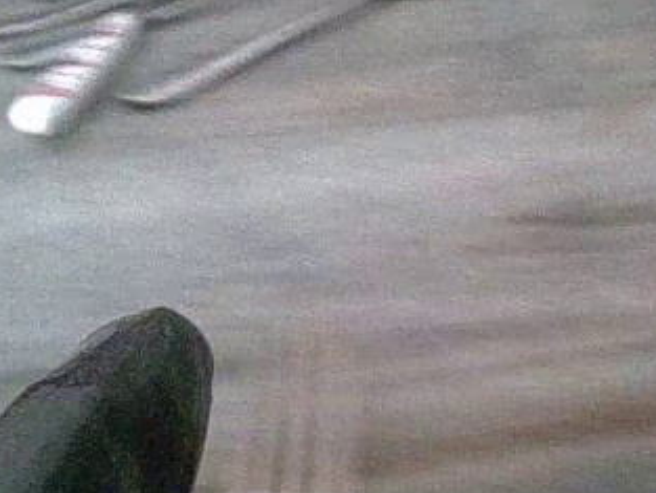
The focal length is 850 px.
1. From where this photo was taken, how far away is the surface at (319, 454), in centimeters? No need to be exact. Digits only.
17
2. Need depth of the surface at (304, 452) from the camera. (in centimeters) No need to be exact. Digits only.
17
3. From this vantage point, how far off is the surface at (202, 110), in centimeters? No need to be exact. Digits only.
29
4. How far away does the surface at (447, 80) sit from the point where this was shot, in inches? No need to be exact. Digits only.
11
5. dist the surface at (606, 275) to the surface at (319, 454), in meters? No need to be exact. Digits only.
0.09
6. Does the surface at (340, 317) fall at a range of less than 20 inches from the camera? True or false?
true
